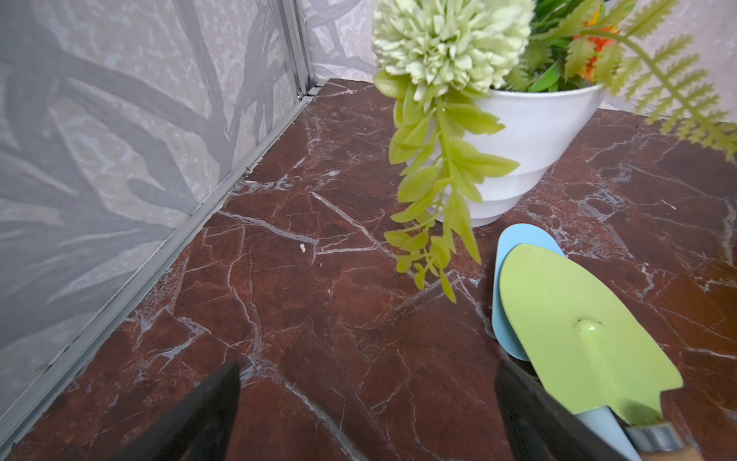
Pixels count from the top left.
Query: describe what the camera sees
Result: A white pot of flowers and greenery stands on a reddish-brown marbled surface, with a green trowel lying over a light blue tool nearby and a grey patterned wall to the left.
Query: Checking: how far is the blue scoop at (522,235) from the point at (233,85)?
Result: Approx. 0.367 m.
Query: how about the white flower pot at (530,131), is it farther than 0.25 m from the camera
Result: No.
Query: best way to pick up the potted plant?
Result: Grip the pot, not the leaves.
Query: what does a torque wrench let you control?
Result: How tightly a fastener is turned.
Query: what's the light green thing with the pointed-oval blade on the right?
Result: It's a small garden trowel.
Query: If you stretched a string from the white flower pot at (530,131) straight to the green trowel at (578,331), how long would it be?
Result: Approx. 0.107 m.
